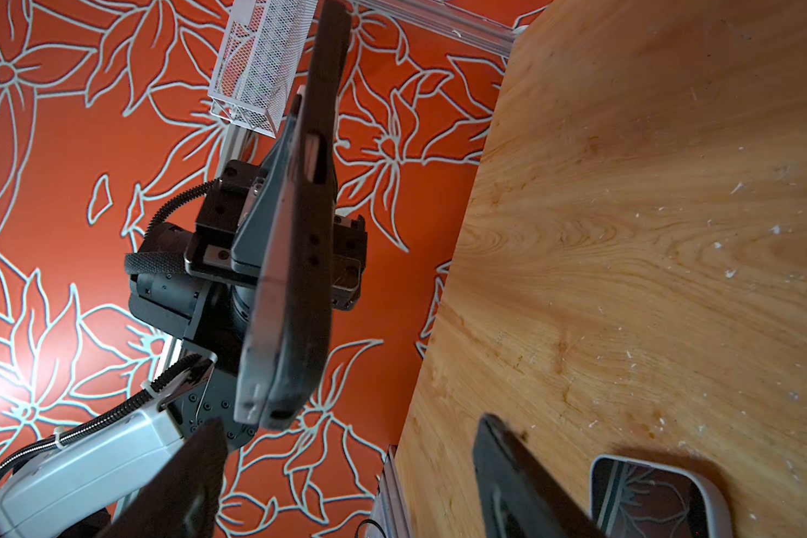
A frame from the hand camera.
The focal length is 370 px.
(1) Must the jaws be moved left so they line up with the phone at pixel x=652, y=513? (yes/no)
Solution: no
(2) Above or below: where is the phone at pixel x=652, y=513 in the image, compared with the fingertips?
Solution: Below.
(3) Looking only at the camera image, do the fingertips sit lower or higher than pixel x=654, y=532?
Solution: Higher.
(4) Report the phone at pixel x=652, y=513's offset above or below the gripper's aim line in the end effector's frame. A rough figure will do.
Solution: Down by 12cm.
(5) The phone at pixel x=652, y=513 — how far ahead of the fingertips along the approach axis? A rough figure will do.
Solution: Approx. 4cm.
